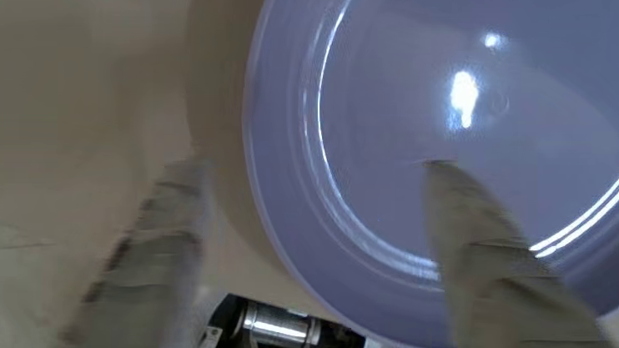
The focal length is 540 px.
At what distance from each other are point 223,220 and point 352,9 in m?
0.09

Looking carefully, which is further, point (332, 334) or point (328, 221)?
point (332, 334)

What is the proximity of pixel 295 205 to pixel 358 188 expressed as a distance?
29 mm

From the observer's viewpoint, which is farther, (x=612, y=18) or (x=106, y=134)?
(x=612, y=18)

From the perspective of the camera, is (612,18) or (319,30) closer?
(319,30)

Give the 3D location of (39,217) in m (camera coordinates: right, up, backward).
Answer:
(-0.096, -0.015, -0.185)

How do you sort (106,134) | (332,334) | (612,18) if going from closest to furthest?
(106,134) → (612,18) → (332,334)

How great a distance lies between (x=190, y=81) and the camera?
0.595 feet

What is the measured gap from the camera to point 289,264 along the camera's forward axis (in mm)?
182

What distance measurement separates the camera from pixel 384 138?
0.20m

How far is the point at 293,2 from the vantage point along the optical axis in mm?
174

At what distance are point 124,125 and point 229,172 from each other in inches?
1.57

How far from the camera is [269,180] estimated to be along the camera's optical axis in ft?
0.60

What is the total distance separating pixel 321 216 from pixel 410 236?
43 mm

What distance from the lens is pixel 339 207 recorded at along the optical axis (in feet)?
0.67

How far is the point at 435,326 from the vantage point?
0.706ft

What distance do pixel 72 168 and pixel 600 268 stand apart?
0.707 feet

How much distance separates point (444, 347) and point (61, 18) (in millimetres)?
179

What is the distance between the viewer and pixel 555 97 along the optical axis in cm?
21.6

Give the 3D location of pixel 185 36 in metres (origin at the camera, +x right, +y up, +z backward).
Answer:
(-0.040, 0.044, -0.176)

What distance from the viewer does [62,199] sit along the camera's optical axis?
0.18 m

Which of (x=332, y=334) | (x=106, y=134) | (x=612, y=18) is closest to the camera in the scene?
(x=106, y=134)

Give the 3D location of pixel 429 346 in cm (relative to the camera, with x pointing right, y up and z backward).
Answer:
(4.6, -6.7, -20.9)
